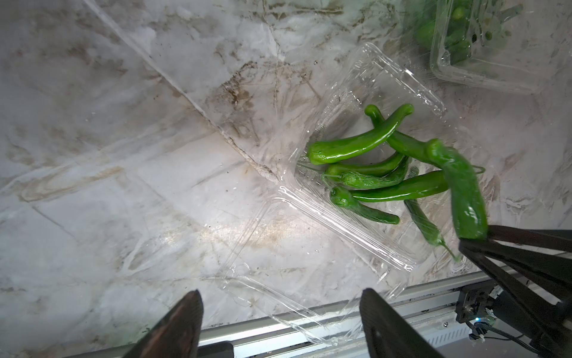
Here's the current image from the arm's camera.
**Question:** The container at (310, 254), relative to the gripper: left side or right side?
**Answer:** For alignment with the container at (310, 254), the direction of travel is right.

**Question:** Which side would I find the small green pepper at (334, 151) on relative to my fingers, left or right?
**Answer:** With respect to the fingers, the small green pepper at (334, 151) is located on the right.

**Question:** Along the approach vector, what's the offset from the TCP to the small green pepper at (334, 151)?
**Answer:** In the gripper's forward direction, the gap from the tips to the small green pepper at (334, 151) measures 13.3 centimeters.

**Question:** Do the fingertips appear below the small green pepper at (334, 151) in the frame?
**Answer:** Yes.

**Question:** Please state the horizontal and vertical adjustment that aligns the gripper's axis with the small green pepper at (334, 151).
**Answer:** To line the gripper up with the small green pepper at (334, 151) in its own frame, it should move 5.2 centimeters to the right and 2.5 centimeters up.

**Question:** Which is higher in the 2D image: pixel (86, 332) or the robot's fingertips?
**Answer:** The robot's fingertips are higher in the 2D image.

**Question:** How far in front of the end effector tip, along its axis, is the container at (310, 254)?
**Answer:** The forward offset of the container at (310, 254) from the gripper's fingertips along the tool axis is 13.0 centimeters.

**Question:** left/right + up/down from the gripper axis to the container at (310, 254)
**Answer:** The sideways and vertical offset from the gripper's axis to the container at (310, 254) is 3.6 centimeters to the right and 10.2 centimeters down.

